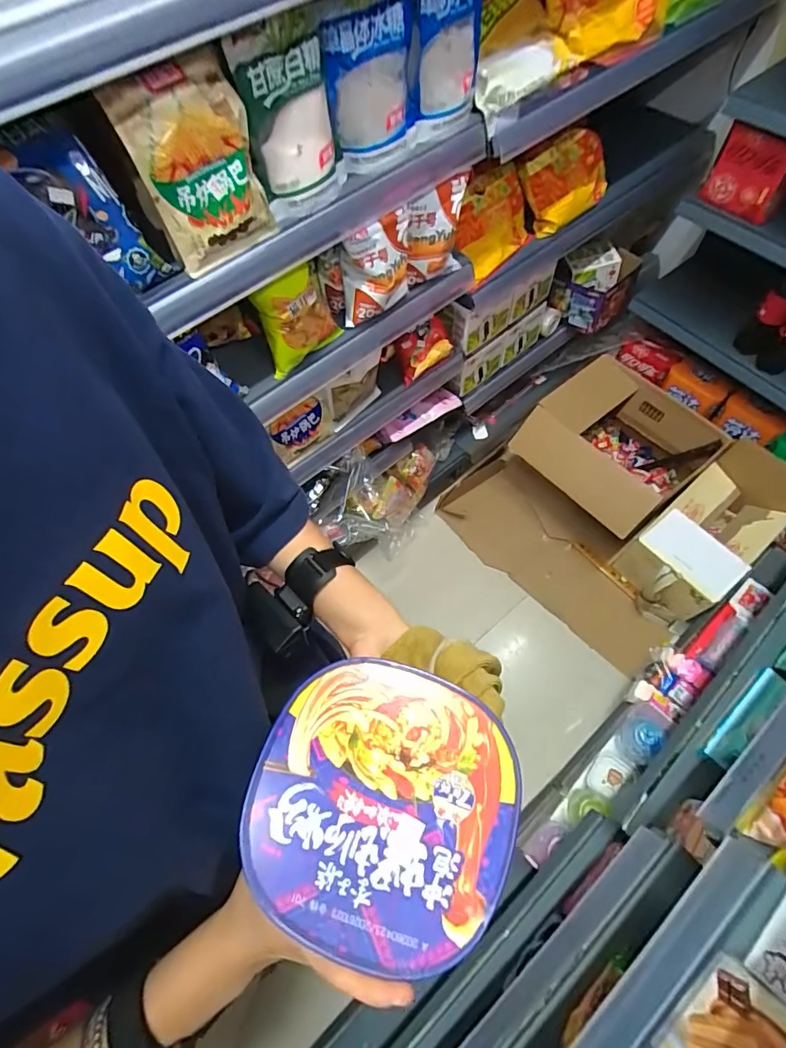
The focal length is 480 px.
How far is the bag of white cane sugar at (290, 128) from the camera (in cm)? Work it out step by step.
Endpoints: (265, 21), (317, 209)
Real size ≈ 23.9 cm
Size in pixels = √((317 - 265)² + (209 - 21)²) = 195 px
Depth = focal length × real size / size in pixels = 480 × 23.9 / 195 = 58.8 cm
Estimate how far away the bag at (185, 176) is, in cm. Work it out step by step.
Endpoints: (151, 67), (243, 251)
Real size ≈ 23.7 cm
Size in pixels = √((243 - 151)² + (251 - 67)²) = 206 px
Depth = focal length × real size / size in pixels = 480 × 23.7 / 206 = 55.2 cm
